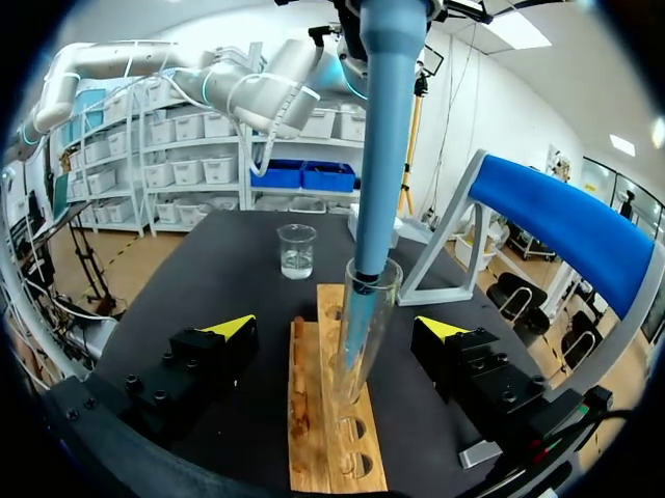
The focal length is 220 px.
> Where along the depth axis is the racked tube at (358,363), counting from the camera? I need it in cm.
10
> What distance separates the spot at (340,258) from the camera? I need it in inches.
18
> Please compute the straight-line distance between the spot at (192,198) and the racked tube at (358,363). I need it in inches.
92
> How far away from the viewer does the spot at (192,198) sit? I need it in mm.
1836
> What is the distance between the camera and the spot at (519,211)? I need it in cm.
17
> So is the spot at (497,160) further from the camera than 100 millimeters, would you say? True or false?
True
